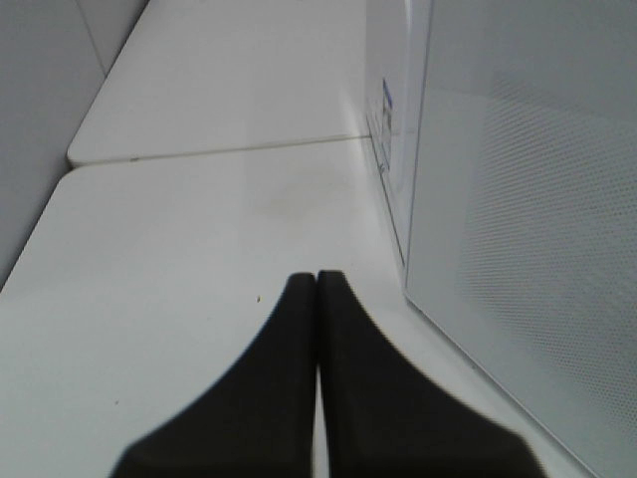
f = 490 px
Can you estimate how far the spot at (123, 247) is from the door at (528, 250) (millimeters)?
346
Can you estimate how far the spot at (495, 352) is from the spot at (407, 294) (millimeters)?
80
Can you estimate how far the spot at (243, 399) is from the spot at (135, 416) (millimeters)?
300
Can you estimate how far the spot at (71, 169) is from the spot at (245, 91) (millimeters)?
231
